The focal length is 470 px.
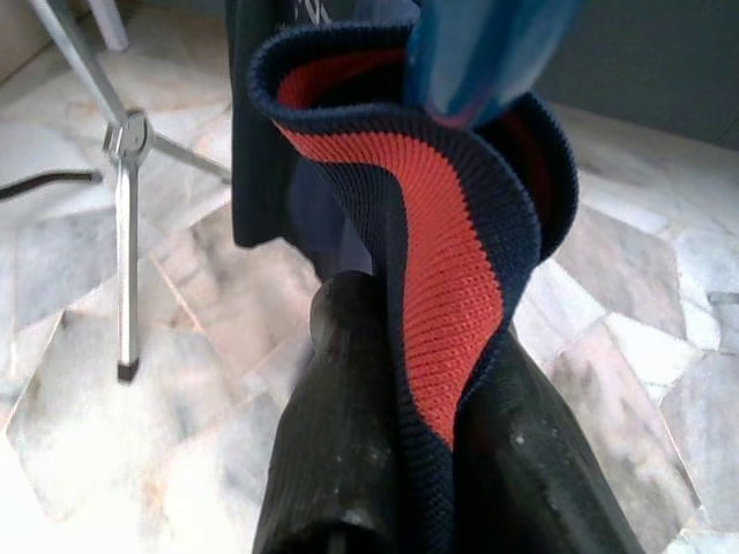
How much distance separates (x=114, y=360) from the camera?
0.762m

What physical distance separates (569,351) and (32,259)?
100.4 centimetres

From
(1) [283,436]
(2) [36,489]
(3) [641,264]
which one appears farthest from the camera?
(3) [641,264]

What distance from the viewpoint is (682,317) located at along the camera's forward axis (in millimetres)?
955

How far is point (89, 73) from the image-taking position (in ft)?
1.777

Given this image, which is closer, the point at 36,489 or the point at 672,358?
the point at 36,489

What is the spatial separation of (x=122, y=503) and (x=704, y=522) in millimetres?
897

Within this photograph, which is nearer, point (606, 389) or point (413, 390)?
point (413, 390)

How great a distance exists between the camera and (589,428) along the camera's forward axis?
80.4 cm

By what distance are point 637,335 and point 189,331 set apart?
84.7 cm

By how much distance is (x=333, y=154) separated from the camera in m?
0.063

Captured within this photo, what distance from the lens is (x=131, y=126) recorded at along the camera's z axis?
62.4 cm

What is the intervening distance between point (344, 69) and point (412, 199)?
0.020m

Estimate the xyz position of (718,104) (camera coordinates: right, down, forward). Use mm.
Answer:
(622, -310, 841)

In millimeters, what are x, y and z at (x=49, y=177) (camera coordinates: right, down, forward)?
(-588, -178, 837)

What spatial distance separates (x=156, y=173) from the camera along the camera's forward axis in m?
0.983

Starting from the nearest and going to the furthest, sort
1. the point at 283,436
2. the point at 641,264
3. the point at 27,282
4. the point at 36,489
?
1. the point at 283,436
2. the point at 36,489
3. the point at 27,282
4. the point at 641,264

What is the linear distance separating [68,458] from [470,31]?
0.834m

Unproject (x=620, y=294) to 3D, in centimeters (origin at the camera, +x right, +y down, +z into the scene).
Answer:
(51.0, 4.0, 96.4)

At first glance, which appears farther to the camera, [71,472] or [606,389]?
[606,389]

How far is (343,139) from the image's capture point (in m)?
0.060

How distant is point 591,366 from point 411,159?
92.2 cm

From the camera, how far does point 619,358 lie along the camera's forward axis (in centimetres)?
88.6
